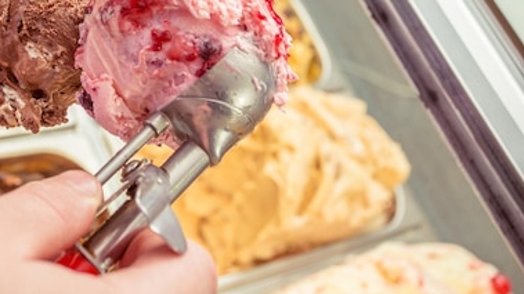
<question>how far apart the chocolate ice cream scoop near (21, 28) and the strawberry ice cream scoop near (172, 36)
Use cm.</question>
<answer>About 6.7 centimeters.</answer>
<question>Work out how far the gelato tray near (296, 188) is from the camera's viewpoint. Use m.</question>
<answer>About 0.823 meters.</answer>
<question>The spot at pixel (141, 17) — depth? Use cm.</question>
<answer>About 47.4 centimeters.</answer>
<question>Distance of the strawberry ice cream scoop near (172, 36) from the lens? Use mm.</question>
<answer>About 468 millimeters.</answer>
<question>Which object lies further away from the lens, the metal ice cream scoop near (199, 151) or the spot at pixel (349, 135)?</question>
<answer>The spot at pixel (349, 135).</answer>
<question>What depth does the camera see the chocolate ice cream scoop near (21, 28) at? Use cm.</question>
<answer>About 49.6 centimeters.</answer>
